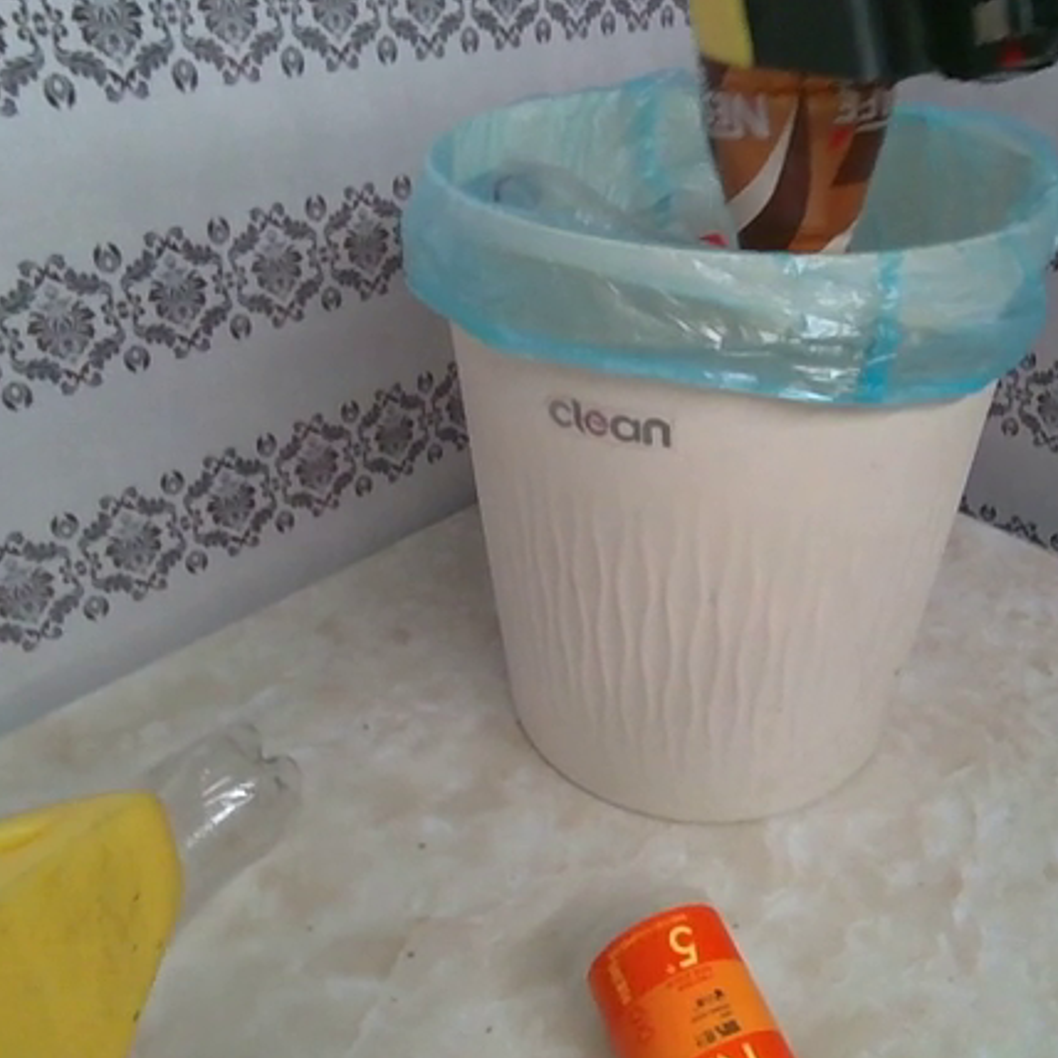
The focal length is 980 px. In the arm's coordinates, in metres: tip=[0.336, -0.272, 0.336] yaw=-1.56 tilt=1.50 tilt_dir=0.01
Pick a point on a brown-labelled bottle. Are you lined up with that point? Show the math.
Brown-labelled bottle: pixel (789, 144)
Where the gripper would land if it went straight down: below the image
Gap right in the image ≈ 0.034 m
Gap up in the image ≈ 0.230 m
Image right, in the arm's axes = (cos(yaw), sin(yaw)) = (cos(-1.56), sin(-1.56)) = (0.011, -1.000)
Image up, in the arm's axes = (-sin(yaw), cos(yaw)) = (1.000, 0.011)
Move = gap right · image right + gap up · image up = 0.034 · (0.011, -1.000) + 0.230 · (1.000, 0.011) = (0.230, -0.031) m
New position = tip + move = (0.336, -0.272) + (0.230, -0.031) = (0.566, -0.303) m
Distance to move = √(0.230² + (-0.031)²) = 0.232 m
Lined up (within 0.02 m)? 0.232 ≥ 0.02, so no
